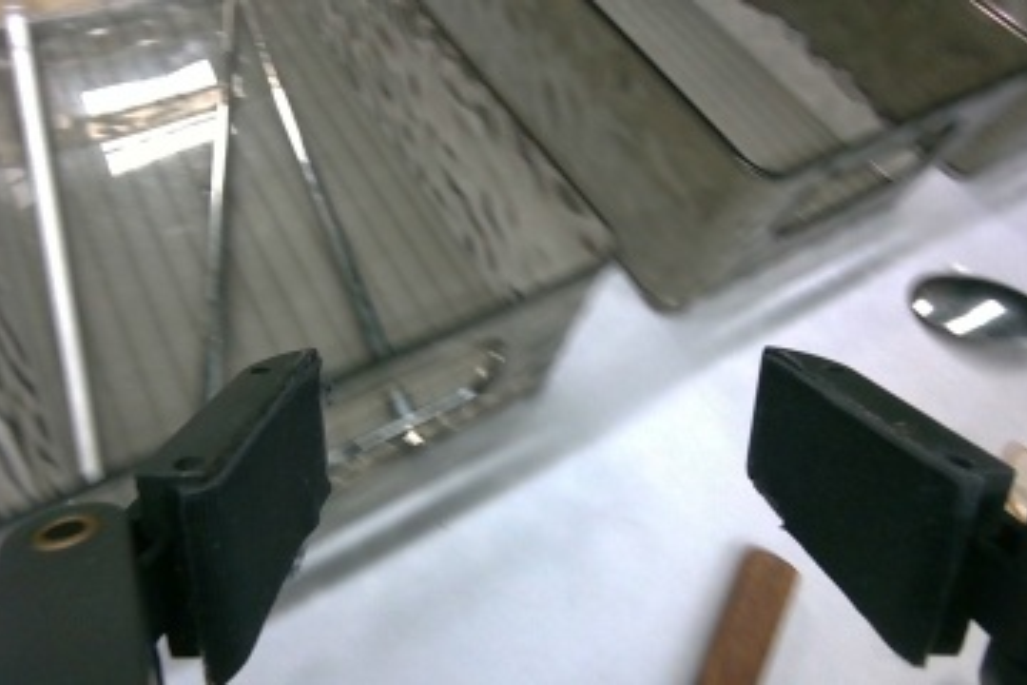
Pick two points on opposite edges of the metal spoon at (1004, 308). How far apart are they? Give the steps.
True size ≈ 2.2 cm
Opposite edges: (1000, 338), (1008, 287)
Apparent size = √((1008 - 1000)² + (338 - 287)²) = 52 px
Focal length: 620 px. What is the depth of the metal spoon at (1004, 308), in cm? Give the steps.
Depth = focal length · true size / apparent size = 620 · 2.2 / 52 = 26.2 cm
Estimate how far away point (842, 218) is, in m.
0.248
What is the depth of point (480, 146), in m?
0.197
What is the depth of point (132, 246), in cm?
22.0
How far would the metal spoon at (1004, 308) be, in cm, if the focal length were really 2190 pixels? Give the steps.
Depth = focal length · true size / apparent size = 2190 · 2.2 / 52 = 92.7 cm
